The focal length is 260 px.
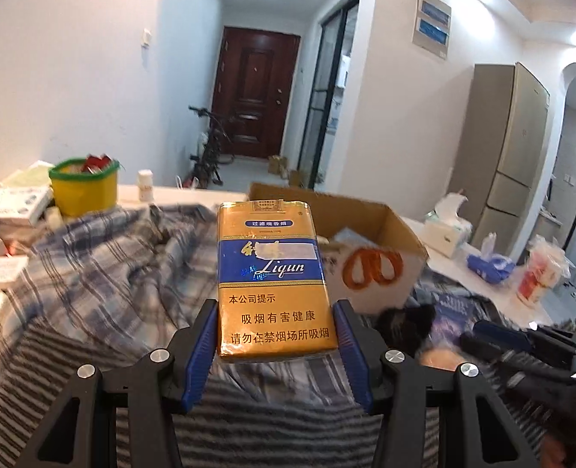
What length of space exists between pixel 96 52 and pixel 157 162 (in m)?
1.08

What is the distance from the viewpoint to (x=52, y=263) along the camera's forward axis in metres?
0.22

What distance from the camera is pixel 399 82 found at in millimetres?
1421

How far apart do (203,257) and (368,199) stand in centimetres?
162.8

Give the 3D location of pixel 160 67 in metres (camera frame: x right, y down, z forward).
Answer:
(-0.772, -1.032, 1.239)

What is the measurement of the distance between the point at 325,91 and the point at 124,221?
263.0cm

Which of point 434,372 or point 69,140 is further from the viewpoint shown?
point 69,140

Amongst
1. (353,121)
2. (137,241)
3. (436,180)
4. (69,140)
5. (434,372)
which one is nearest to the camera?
(434,372)

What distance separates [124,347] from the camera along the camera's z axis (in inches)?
7.11

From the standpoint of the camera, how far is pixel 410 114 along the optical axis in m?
1.53

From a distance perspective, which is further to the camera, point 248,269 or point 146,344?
point 146,344

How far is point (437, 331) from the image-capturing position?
0.25 metres

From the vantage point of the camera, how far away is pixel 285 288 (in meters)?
0.12

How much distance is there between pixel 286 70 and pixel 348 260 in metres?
4.15

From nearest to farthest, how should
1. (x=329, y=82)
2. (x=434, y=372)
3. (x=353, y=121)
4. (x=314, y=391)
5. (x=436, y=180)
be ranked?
1. (x=434, y=372)
2. (x=314, y=391)
3. (x=353, y=121)
4. (x=436, y=180)
5. (x=329, y=82)

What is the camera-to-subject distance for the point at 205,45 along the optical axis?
7.427 feet

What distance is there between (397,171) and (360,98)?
1.911 feet

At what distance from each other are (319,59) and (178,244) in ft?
10.47

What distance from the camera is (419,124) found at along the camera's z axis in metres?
1.57

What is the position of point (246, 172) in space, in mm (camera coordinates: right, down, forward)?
(-558, -834, 3454)

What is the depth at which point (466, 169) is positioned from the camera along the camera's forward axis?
1.61 m

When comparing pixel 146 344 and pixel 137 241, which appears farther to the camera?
pixel 137 241

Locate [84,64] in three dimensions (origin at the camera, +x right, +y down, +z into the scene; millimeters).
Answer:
(-670, -574, 539)
